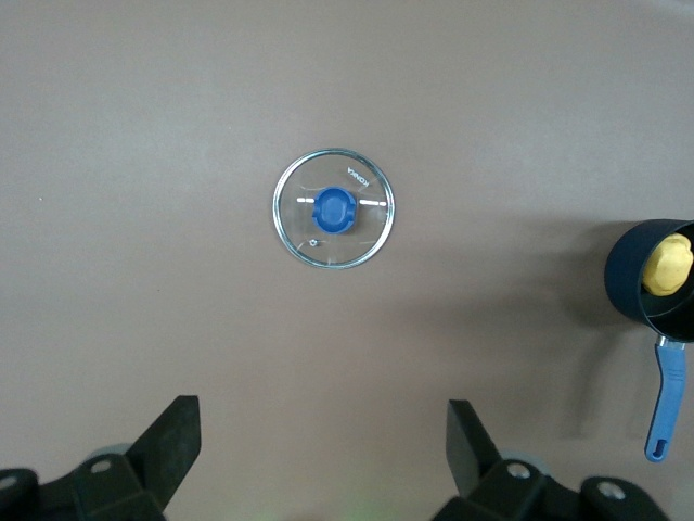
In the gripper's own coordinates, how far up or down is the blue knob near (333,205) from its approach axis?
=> Up 10.5 centimeters.
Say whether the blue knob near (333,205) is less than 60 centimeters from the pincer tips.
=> Yes.
